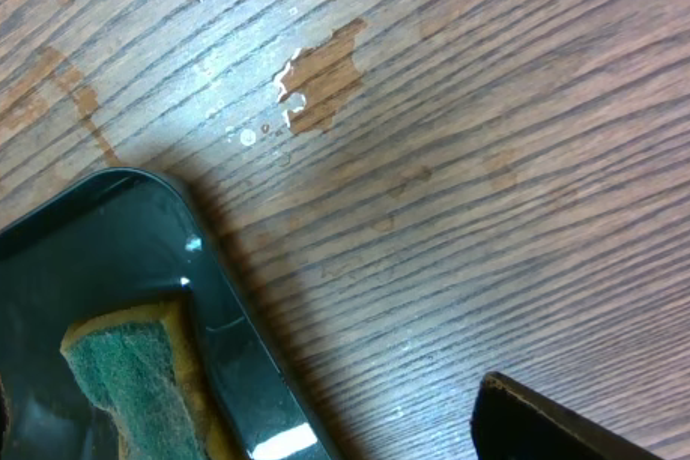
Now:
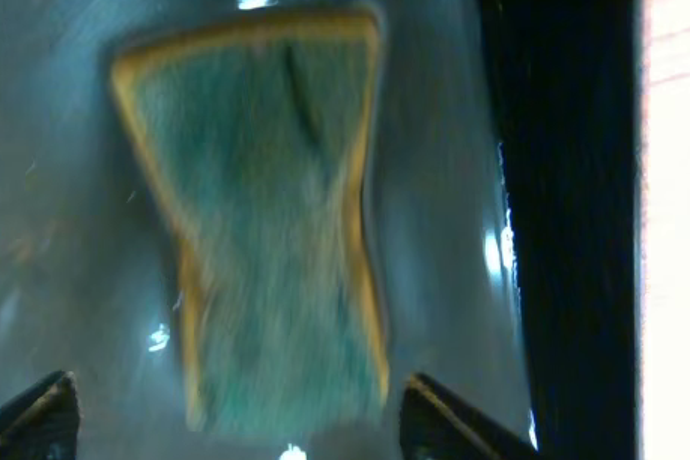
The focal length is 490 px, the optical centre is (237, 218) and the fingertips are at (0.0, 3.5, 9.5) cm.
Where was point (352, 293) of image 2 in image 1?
[199, 434]
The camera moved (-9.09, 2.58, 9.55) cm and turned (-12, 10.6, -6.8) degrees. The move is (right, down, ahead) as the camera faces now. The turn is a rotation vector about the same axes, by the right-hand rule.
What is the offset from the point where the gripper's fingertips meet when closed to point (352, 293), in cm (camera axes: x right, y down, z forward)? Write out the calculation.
Match in image 1: (199, 434)
Lens distortion: small
With the camera's turn undone = (199, 434) rotated by (12, -10.6, 6.8) degrees = (92, 315)
Disparity in x = 92 − 352 = -260 px
Pixels from centre = 92 − 237 = -145 px
Depth = (focal length × move right − pixels from centre × move ahead) / disparity = (490 × (-9.09) − (-145) × 9.55) / (-260) = (-4454.1 − (-1384.75)) / (-260) = -3069.35 / (-260) = 11.8 cm
Right of the camera = (x − centre x) × depth / focal length = (352 − 237) × 11.8 / 490 = 2.8 cm
Down from the camera = (y − centre y) × depth / focal length = (293 − 218) × 11.8 / 490 = 1.8 cm
From the fingertips = (right, down, depth) − fingertips = (2.8, 1.8, 11.8) − (0.0, 3.5, 9.5) = (2.8, -1.7, 2.3) cm
Would closing now pinch that exact spot? no
